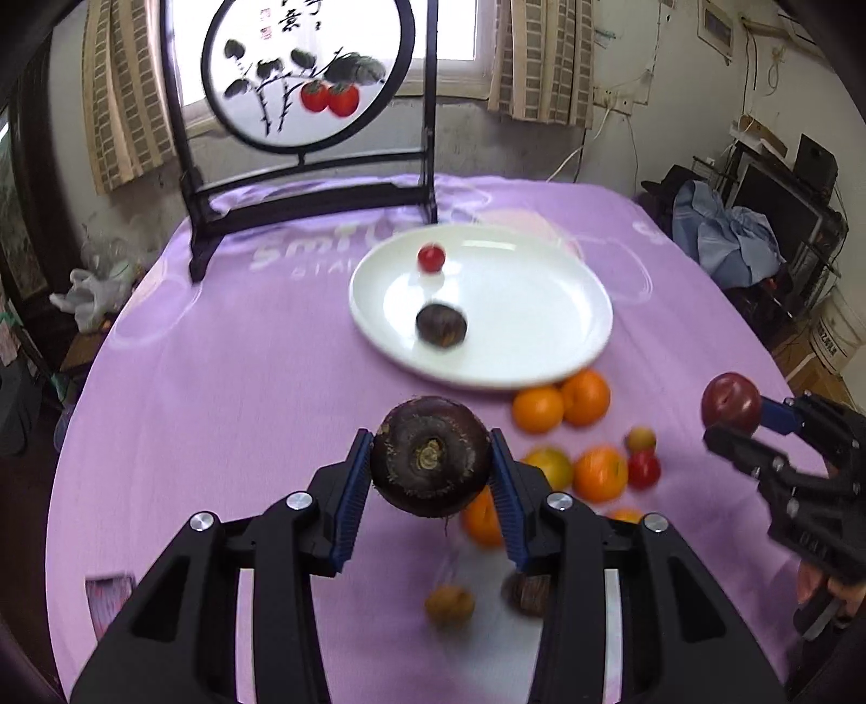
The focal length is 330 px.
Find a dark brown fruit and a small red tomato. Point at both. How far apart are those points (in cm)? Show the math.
Dark brown fruit: at (431, 458), depth ≈ 10.4 cm
Small red tomato: at (644, 470), depth ≈ 19.7 cm
Offset in the image plane ≈ 16.7 cm
Depth offset = 19.7 − 10.4 = 9.3 cm
Straight-line distance = √(offset in the image plane² + depth offset²) = √(16.7² + 9.3²) = 19.1 cm
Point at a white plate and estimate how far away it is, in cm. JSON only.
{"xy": [539, 314], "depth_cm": 32.5}
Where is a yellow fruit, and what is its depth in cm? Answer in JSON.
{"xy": [551, 460], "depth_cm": 19.7}
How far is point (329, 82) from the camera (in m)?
0.277
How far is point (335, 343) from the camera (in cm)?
30.0
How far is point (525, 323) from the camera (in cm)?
31.6
